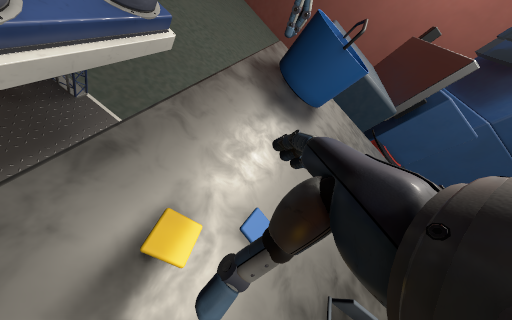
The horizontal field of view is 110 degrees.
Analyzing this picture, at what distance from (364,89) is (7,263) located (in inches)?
60.87

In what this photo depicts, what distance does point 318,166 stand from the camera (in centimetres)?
9.2

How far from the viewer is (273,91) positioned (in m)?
0.651

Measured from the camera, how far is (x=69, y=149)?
22.6cm

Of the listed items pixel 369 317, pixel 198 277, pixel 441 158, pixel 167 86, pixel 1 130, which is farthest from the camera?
pixel 441 158

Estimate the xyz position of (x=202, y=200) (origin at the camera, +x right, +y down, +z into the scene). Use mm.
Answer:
(-89, 67, 300)

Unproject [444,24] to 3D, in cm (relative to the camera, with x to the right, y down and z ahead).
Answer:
(318.8, -229.2, 305.8)

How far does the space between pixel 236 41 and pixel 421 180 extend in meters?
3.154

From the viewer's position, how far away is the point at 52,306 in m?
0.166

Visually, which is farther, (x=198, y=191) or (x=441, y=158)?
(x=441, y=158)

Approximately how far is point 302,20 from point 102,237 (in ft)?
1.408

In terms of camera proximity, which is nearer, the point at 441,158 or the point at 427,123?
the point at 427,123

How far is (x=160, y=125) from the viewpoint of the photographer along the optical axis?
317 mm

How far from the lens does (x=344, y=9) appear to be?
11.041 feet

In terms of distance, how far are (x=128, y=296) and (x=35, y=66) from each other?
367mm

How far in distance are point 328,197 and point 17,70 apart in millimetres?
450

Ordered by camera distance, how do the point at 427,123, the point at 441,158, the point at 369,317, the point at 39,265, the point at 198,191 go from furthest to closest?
the point at 441,158, the point at 427,123, the point at 369,317, the point at 198,191, the point at 39,265

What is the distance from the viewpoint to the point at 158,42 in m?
0.467

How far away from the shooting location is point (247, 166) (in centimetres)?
39.9

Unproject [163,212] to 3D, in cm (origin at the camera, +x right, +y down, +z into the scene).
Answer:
(-12.8, 7.3, 25.1)

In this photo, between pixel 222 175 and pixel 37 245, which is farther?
pixel 222 175

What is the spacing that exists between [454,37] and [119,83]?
16.370 ft

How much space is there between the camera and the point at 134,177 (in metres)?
0.255
